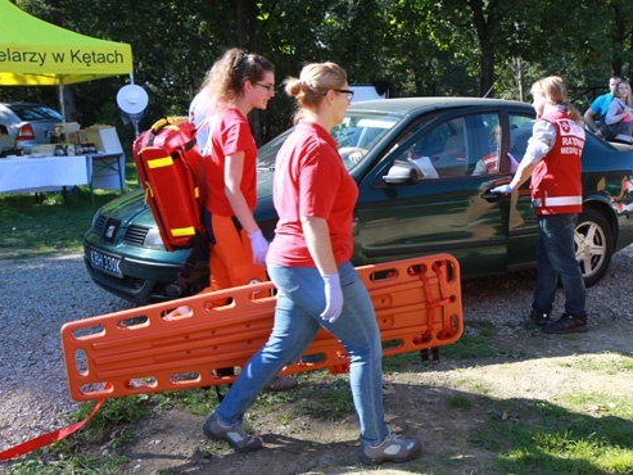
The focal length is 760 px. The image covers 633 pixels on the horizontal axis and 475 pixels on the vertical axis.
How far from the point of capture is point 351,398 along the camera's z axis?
4.06m

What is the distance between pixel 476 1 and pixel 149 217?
50.6 ft

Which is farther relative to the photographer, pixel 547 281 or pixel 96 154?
pixel 96 154

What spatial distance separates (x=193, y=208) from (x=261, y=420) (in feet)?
3.69

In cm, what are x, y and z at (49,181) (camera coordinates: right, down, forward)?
(-381, -80, 1093)

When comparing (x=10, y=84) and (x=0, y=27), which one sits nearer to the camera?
(x=0, y=27)

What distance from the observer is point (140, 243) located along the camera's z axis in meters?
5.01

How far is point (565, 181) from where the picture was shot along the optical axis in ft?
16.2

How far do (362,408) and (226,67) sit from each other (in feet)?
5.71

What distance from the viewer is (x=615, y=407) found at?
155 inches

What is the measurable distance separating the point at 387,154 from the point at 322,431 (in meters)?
2.22

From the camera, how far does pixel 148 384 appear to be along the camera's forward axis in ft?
12.0

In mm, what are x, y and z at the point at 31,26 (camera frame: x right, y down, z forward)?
(-4251, -3152, 11425)

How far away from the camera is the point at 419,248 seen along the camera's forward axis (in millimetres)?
5289

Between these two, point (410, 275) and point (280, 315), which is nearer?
point (280, 315)

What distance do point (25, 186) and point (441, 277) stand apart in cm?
844

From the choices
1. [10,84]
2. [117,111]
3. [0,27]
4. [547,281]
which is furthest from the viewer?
[117,111]

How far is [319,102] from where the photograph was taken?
3.03 m

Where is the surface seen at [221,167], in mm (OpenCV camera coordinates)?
(-463, -342, 3709)

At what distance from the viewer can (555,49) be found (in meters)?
18.7

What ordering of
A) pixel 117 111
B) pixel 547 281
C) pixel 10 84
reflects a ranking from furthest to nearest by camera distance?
pixel 117 111 → pixel 10 84 → pixel 547 281

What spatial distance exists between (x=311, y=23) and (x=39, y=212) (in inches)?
423

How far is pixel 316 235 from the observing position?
9.55 ft
